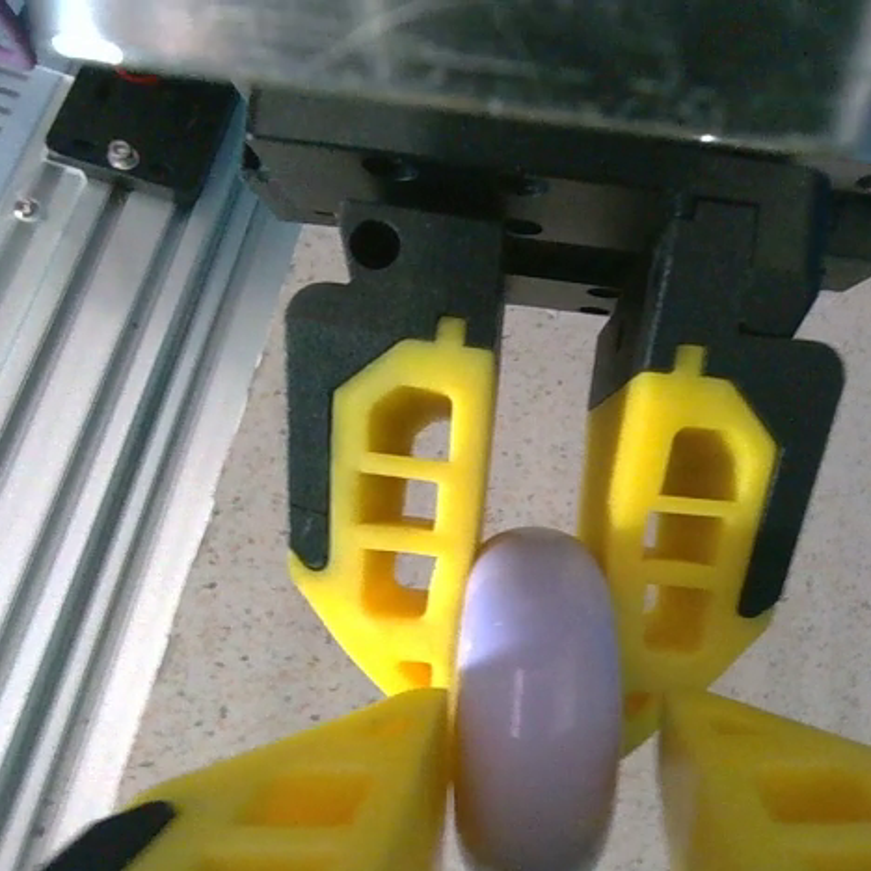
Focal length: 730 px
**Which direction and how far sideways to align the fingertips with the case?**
left by 0.2 cm

